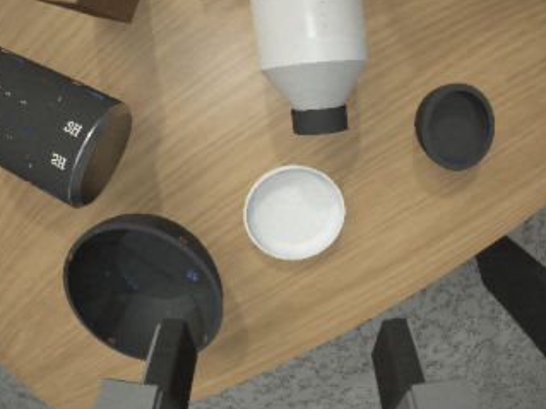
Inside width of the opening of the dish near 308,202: 6.2 cm
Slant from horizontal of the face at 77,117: 45 degrees
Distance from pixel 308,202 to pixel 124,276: 14.9 cm
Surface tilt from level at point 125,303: 58 degrees
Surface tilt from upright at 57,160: 87 degrees
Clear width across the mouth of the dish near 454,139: 5.0 cm
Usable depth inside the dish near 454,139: 1.4 cm
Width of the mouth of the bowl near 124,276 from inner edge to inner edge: 10.0 cm
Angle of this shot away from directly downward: 21 degrees
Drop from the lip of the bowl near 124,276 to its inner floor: 4.6 cm
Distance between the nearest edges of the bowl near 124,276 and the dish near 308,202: 2.9 cm
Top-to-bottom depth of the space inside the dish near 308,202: 1.0 cm
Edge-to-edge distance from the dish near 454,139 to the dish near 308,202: 6.2 cm
